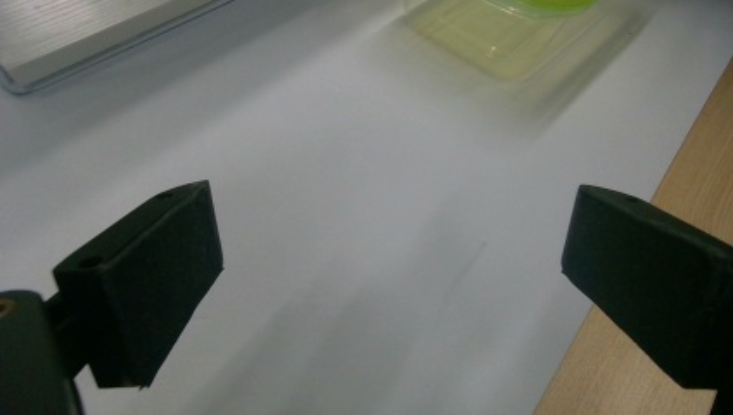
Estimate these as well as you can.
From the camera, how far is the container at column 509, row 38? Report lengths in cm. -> 23 cm
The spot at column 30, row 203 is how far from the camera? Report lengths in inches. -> 6 in
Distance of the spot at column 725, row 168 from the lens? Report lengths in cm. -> 19 cm
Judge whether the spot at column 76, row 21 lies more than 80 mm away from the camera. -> Yep
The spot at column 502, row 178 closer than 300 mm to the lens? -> Yep
